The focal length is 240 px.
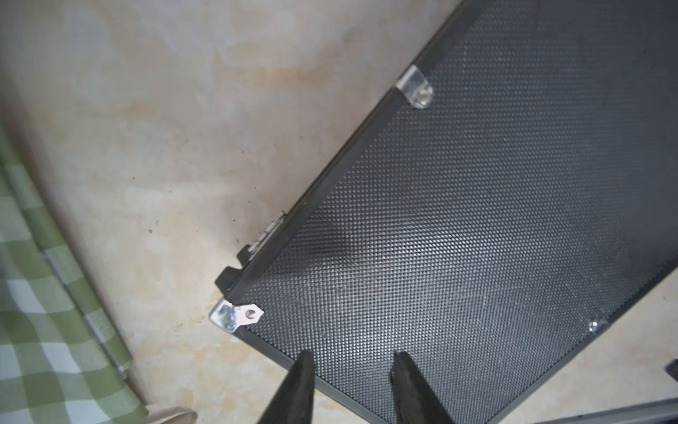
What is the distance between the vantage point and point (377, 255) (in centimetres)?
12.4

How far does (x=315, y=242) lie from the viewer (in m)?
0.118

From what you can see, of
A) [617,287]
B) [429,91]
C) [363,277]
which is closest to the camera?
[429,91]

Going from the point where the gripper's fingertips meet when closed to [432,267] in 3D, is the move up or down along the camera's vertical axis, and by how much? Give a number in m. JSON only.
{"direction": "up", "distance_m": 0.025}

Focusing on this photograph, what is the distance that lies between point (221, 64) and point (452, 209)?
0.517ft

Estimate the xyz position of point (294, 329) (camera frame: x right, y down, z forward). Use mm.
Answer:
(-26, 57, 129)

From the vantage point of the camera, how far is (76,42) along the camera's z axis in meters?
0.135

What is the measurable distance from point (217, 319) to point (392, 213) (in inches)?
4.02

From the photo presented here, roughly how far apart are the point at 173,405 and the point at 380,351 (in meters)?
0.199

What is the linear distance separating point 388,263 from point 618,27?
5.69 inches

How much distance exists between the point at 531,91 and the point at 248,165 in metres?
0.162

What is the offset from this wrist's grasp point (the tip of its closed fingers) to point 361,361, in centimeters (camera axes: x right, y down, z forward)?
(1.1, 2.9, 4.5)

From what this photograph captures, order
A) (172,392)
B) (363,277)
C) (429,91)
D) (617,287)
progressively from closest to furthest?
(429,91), (363,277), (617,287), (172,392)

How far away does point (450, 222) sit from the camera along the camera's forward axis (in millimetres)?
123

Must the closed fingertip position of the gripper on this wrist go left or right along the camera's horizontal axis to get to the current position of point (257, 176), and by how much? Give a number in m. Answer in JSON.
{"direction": "left", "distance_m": 0.060}

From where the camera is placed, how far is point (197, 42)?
14.2 cm

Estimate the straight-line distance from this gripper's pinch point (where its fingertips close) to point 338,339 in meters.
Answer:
0.042

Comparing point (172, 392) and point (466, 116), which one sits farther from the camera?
point (172, 392)

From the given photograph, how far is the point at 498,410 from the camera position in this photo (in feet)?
0.541

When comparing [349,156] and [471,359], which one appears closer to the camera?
[349,156]

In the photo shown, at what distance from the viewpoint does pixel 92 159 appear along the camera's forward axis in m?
0.151

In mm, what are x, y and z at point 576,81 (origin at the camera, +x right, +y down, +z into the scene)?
(109, -60, 111)

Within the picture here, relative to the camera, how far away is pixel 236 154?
160mm

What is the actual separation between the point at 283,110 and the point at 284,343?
0.134 metres

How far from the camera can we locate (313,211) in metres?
0.114

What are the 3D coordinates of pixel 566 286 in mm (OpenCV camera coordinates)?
(135, 39, 143)
